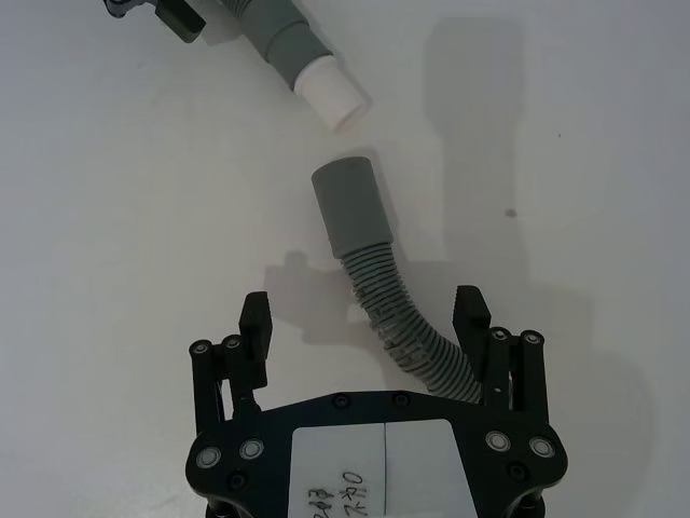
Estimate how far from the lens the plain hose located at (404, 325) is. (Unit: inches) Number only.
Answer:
7.2
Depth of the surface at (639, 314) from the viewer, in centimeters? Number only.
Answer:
20.0
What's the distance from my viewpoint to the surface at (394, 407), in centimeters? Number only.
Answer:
11.2
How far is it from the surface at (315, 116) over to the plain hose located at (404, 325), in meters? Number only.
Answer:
0.114
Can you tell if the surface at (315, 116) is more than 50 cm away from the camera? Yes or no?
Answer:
No.
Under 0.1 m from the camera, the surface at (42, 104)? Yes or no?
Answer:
No.
